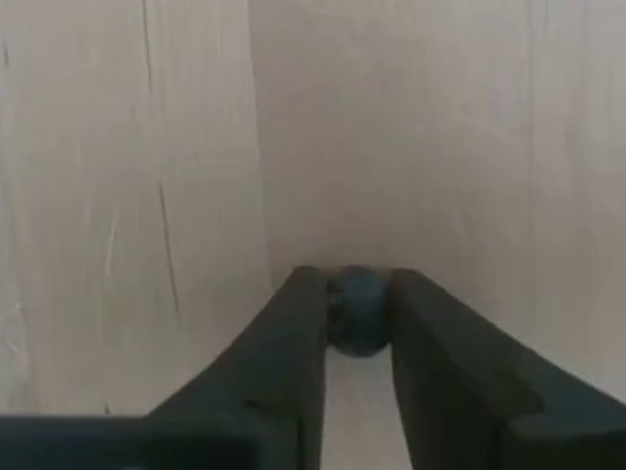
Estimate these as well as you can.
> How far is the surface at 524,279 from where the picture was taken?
9.5 centimeters
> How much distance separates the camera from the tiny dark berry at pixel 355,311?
9.6 centimeters
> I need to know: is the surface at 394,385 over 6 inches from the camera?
nope
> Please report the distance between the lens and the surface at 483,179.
9.2 centimeters
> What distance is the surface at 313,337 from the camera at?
8.2 centimeters
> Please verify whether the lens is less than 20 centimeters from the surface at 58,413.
yep
